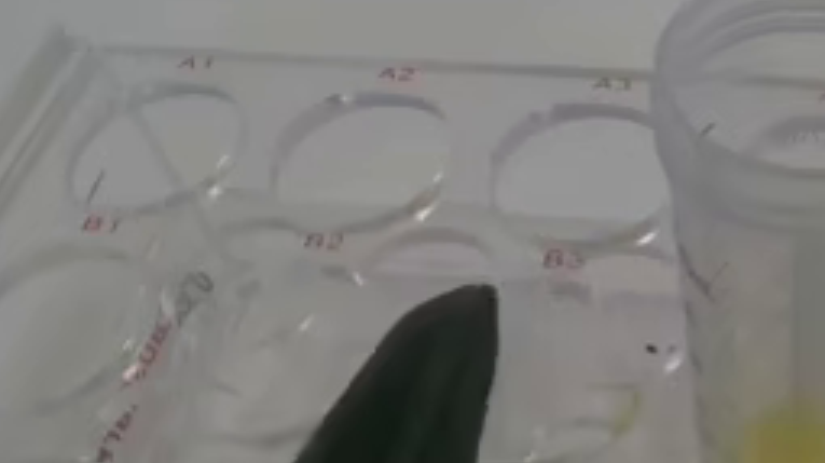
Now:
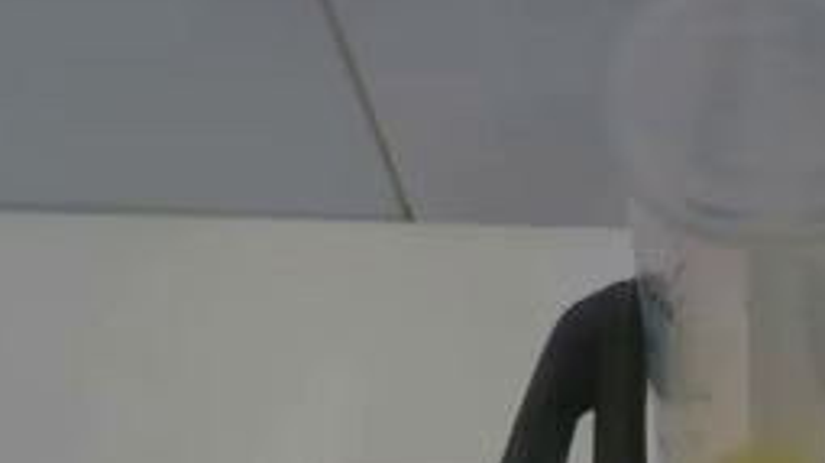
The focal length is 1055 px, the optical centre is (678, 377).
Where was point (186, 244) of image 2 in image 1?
out of view
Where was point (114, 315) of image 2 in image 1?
out of view
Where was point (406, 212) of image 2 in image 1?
out of view
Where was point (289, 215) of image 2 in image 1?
out of view
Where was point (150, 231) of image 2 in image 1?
out of view
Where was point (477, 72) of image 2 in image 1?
out of view
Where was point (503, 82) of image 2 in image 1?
out of view
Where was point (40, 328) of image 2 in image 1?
out of view
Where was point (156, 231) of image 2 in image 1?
out of view
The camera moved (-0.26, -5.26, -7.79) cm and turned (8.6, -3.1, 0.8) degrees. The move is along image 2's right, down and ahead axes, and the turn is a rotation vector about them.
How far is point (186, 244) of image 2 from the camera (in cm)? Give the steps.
Match in image 1: out of view, so can't triangulate
Estimated depth ≈ 45.3 cm
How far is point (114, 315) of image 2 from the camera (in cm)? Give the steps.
Match in image 1: out of view, so can't triangulate
Estimated depth ≈ 42.8 cm
